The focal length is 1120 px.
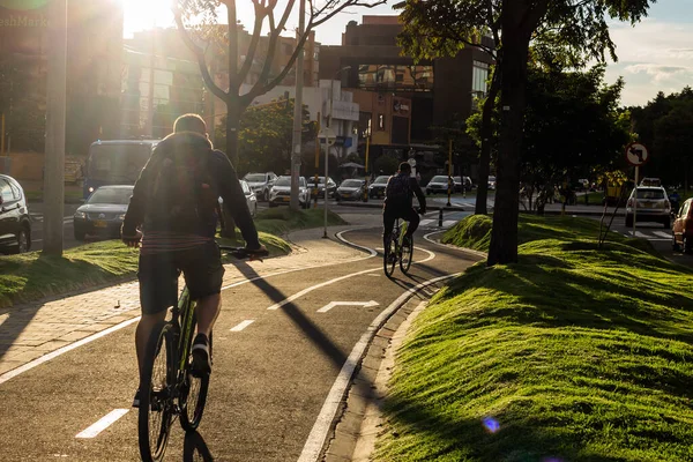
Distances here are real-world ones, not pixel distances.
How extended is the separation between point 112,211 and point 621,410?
73.2ft

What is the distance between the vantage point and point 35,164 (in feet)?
226

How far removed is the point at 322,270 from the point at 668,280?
21.4ft

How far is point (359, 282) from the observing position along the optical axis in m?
17.8

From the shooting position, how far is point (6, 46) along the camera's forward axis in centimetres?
6919

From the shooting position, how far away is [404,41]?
31031 mm

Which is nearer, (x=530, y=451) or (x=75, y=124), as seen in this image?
(x=530, y=451)

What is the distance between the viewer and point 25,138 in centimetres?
6531

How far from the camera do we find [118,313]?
1276 cm

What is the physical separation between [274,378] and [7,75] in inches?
2152

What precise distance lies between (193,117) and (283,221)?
1139 inches

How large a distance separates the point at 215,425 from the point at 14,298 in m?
6.94

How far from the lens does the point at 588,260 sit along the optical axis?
18781 millimetres

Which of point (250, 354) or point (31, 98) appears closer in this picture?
point (250, 354)

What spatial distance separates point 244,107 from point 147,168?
19.7 meters

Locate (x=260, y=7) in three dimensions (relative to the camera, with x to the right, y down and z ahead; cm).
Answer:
(-202, -525, 2619)

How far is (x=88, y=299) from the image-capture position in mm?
14148

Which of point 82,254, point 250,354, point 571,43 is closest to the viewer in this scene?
point 250,354

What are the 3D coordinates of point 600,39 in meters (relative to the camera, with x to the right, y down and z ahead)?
(6.44, -4.85, 28.31)

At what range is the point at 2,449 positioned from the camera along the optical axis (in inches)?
244

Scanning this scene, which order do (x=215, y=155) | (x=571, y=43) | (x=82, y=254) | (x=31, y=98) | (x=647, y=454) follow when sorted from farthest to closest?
1. (x=31, y=98)
2. (x=571, y=43)
3. (x=82, y=254)
4. (x=215, y=155)
5. (x=647, y=454)

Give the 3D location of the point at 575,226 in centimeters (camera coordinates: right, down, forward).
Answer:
(648, -11, 3155)
